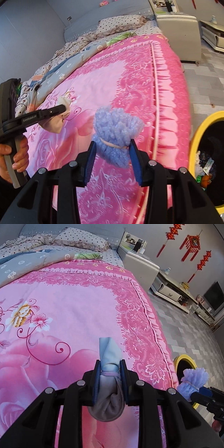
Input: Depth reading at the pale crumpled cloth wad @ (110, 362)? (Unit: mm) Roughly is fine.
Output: The pale crumpled cloth wad @ (110, 362) sits about 108 millimetres away.
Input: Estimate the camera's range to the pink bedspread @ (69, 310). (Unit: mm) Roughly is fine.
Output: 276 millimetres from the camera.
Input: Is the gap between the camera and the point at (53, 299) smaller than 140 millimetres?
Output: nope
